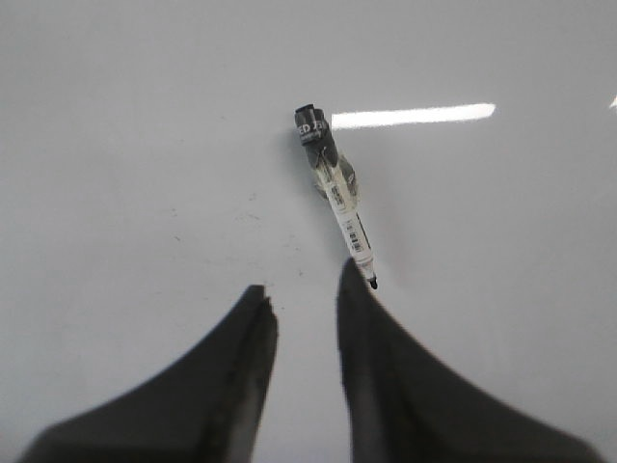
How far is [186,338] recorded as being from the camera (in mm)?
355

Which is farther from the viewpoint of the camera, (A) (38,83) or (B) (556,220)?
(B) (556,220)

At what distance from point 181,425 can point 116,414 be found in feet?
0.034

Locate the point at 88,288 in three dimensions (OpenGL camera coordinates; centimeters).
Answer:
(-16.1, -5.7, -34.6)

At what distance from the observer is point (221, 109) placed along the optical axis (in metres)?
0.326

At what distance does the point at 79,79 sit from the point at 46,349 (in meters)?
0.199

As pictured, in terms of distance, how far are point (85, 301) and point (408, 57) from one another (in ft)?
0.945

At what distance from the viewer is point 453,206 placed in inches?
13.41

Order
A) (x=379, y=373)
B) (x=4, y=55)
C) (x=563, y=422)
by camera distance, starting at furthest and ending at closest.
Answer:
(x=563, y=422)
(x=4, y=55)
(x=379, y=373)

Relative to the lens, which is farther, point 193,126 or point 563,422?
point 563,422

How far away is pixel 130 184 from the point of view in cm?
33.4

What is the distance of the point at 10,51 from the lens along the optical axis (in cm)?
31.6

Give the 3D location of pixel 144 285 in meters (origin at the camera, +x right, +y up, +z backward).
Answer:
(-0.121, -0.055, -0.347)

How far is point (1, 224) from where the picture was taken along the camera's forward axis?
336 mm

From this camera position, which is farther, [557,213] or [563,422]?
[563,422]

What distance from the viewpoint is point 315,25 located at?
1.040 feet

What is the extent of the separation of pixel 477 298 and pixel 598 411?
135 millimetres

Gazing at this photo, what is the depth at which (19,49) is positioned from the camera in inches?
12.44

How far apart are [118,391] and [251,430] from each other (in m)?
0.315

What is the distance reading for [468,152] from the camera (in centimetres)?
33.4

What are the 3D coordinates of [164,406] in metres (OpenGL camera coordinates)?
(-0.020, -0.028, -0.067)

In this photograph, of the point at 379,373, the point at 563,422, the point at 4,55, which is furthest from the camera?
the point at 563,422

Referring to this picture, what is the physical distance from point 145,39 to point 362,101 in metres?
0.151
